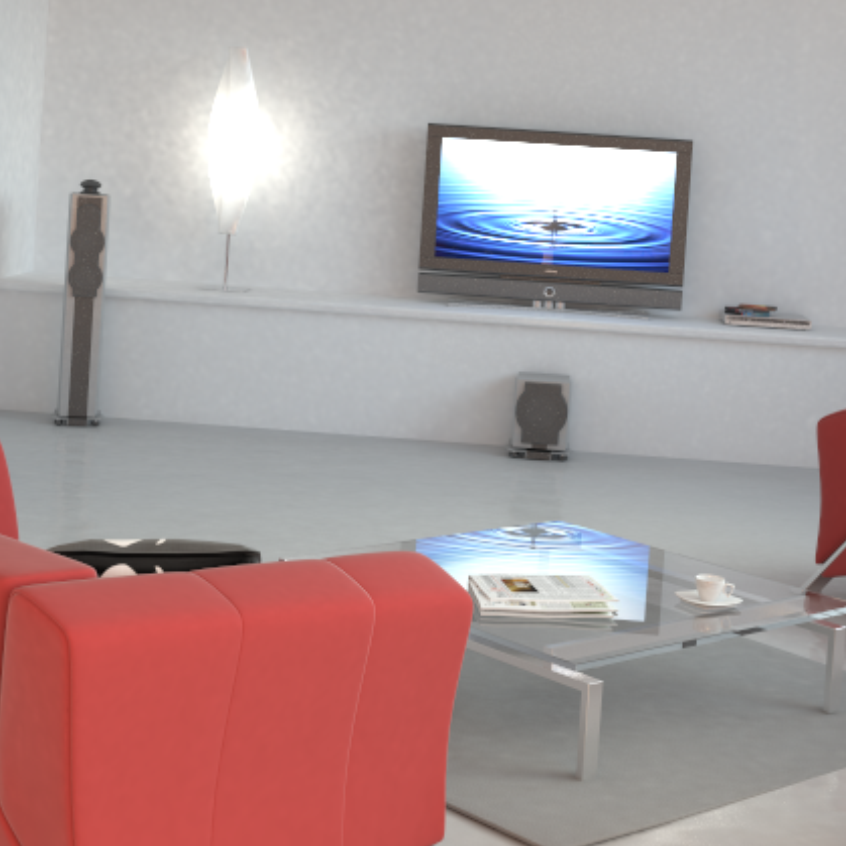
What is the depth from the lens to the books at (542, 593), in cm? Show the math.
Edge pixels: (472, 598), (615, 598)
Physical size across the line of sight ~ 37.2 cm
Size in pixels = 615 - 472 = 143 px
Focal length ~ 1790 px
Depth = focal length * physical size / size in pixels = 1790 * 37.2 / 143 = 465.7 cm
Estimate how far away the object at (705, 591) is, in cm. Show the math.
Edge pixels: (677, 597), (742, 597)
Physical size across the line of sight ~ 17.2 cm
Size in pixels = 742 - 677 = 65 px
Depth = focal length * physical size / size in pixels = 1790 * 17.2 / 65 = 473.7 cm
